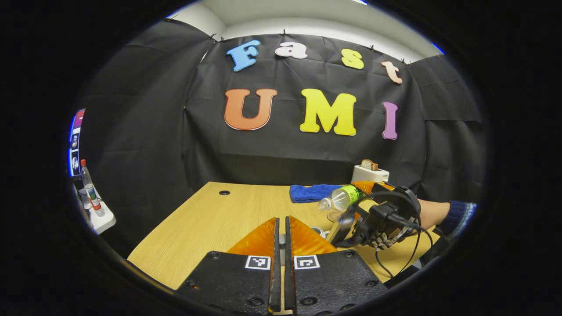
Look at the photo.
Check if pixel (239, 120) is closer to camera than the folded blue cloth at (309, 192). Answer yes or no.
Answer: No
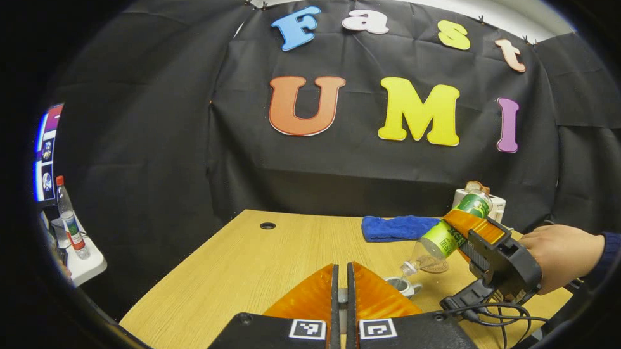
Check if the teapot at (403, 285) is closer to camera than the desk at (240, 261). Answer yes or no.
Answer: Yes
